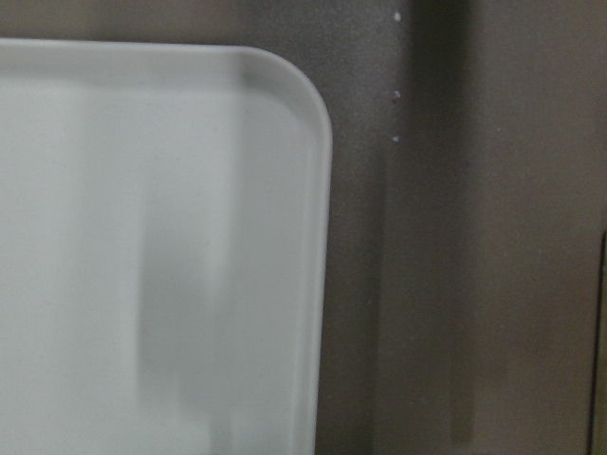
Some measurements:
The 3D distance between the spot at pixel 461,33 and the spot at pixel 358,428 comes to 15.3 cm.
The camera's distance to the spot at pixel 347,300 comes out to 16.2 cm.
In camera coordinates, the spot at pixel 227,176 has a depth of 16.7 cm.
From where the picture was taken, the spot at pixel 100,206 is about 16.9 cm away.
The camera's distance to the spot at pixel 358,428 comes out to 15.9 cm.
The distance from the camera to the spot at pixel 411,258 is 16.2 cm.
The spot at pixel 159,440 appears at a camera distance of 16.2 cm.
